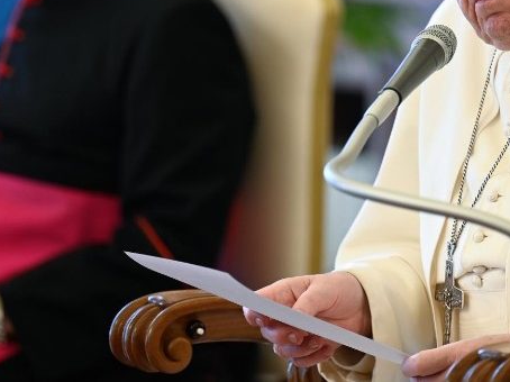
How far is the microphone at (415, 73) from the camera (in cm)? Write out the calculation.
Edges: (451, 29), (366, 114)
Actual size parallel to the image plane ≈ 14.6 cm
Apparent size = sqrt((451 - 366)^2 + (114 - 29)^2) = 120 px
Focal length ≈ 2910 px
Distance = focal length * actual size / apparent size = 2910 * 14.6 / 120 = 354.1 cm
